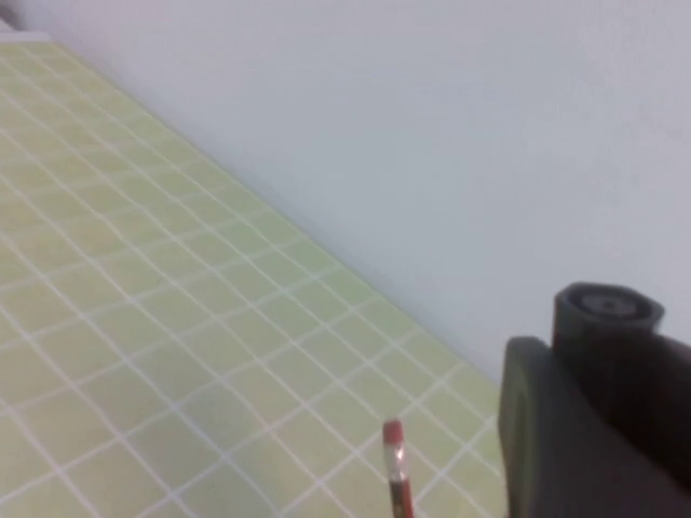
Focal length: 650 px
depth to pixel <78, 57> ... 0.817 metres
pixel <161, 476> depth ... 0.376 metres
dist pixel <486, 79> to pixel <25, 398> ... 0.375 metres
foreground pick, pixel <198, 277> vs pixel <209, 183> ... pixel <198, 277>
lens-to-pixel <486, 79> distance ... 0.479 metres
pixel <441, 353> z-depth ... 0.547 metres
pixel <25, 398> depth (from camera) ... 0.391 metres
